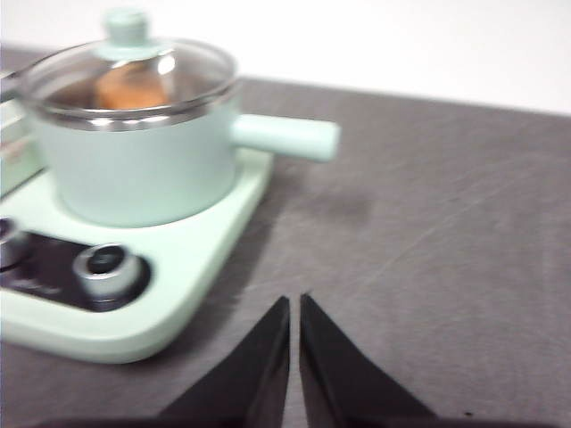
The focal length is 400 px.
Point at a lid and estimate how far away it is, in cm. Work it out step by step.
Pixel: (129, 79)
Opposite edges: (27, 69), (235, 69)
Size in the image = 235 - 27 = 208 px
Actual size ≈ 15.4 cm
Distance from the camera = focal length × actual size / size in the image = 400 × 15.4 / 208 = 29.6 cm
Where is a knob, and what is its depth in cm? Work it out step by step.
Pixel: (108, 271)
Opposite edges: (95, 246), (124, 295)
Size in the image = √((124 - 95)² + (295 - 246)²) = 57 px
Actual size ≈ 3.7 cm
Distance from the camera = focal length × actual size / size in the image = 400 × 3.7 / 57 = 26.0 cm
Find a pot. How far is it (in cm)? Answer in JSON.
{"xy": [139, 124], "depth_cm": 25.7}
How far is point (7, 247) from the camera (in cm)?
26.1
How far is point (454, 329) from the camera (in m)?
0.31
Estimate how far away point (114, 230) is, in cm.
30.0
